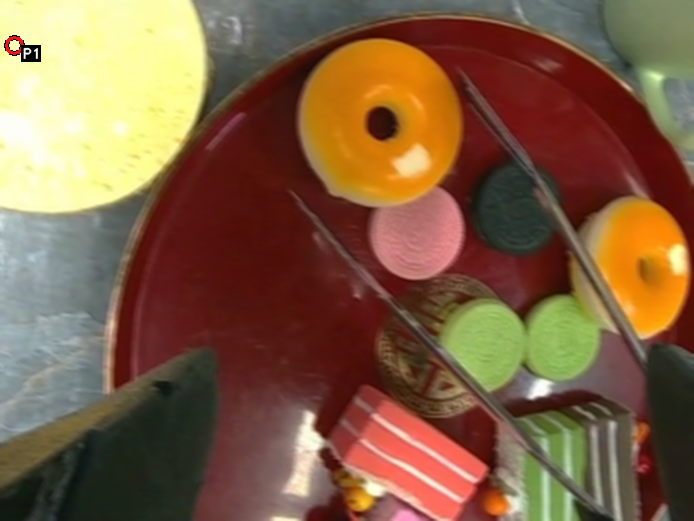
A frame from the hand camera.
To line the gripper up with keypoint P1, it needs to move 136mm to the left.
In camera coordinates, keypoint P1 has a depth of 244mm.
